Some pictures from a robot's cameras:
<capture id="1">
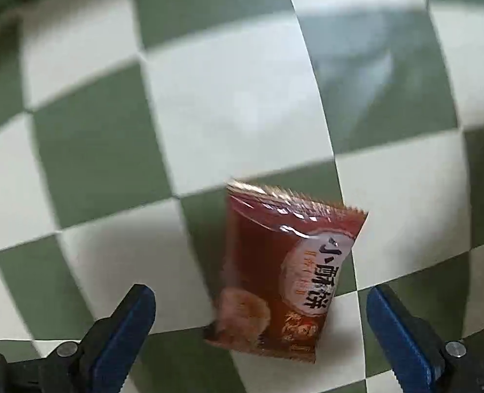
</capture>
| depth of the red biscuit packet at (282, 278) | 13.1 centimetres. |
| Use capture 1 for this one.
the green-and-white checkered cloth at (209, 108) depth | 11.8 centimetres. |
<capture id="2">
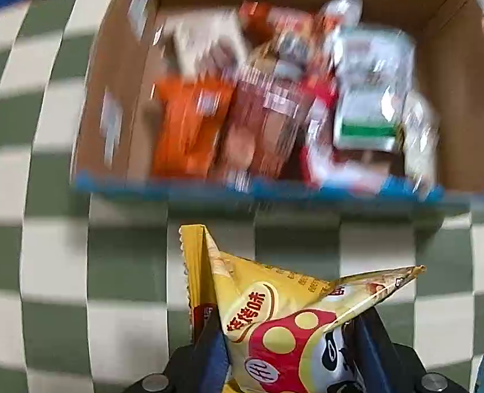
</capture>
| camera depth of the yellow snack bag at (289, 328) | 9.4 centimetres. |
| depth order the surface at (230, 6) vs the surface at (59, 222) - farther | The surface at (230, 6). |
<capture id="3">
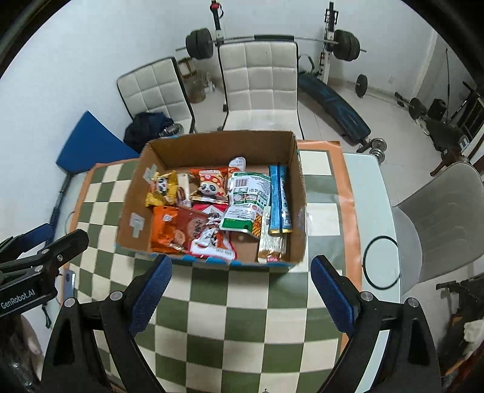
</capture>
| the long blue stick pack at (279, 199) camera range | 35.7 centimetres. |
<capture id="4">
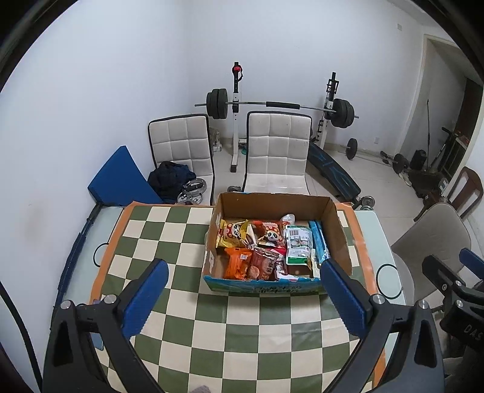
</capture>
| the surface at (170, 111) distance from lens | 125.2 centimetres. |
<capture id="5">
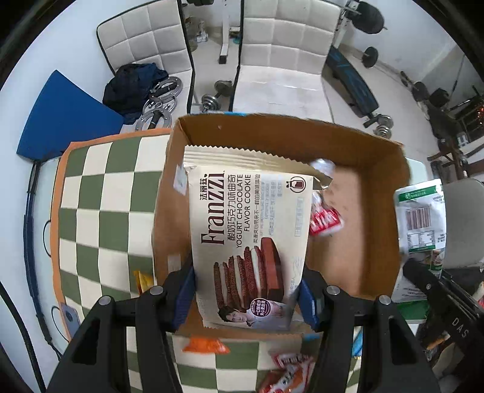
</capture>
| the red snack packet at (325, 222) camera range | 26.6 centimetres. |
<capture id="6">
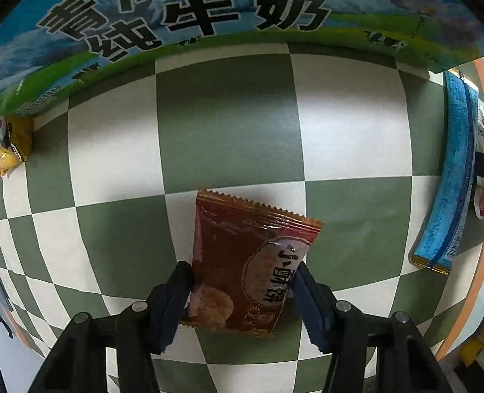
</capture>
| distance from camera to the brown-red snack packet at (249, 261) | 9.7 centimetres. |
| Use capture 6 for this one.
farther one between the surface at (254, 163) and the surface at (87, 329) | The surface at (254, 163). |
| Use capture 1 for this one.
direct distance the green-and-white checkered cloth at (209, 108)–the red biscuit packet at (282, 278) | 8.1 centimetres. |
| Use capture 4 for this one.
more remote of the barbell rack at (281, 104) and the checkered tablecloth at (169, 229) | The barbell rack. |
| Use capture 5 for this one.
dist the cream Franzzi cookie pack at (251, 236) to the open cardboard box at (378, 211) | 29.1 centimetres. |
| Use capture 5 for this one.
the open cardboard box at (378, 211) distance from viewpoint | 26.1 centimetres. |
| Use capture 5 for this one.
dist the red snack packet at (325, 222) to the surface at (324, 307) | 22.1 centimetres. |
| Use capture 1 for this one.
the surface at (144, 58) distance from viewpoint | 11.5 centimetres. |
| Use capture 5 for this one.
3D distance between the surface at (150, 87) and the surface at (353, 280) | 93.8 centimetres. |
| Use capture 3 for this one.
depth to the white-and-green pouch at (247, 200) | 35.8 centimetres. |
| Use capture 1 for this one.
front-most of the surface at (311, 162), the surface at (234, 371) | The surface at (311, 162). |
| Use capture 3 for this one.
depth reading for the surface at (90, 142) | 61.4 centimetres. |
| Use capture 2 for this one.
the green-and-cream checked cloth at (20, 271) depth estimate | 29.2 centimetres. |
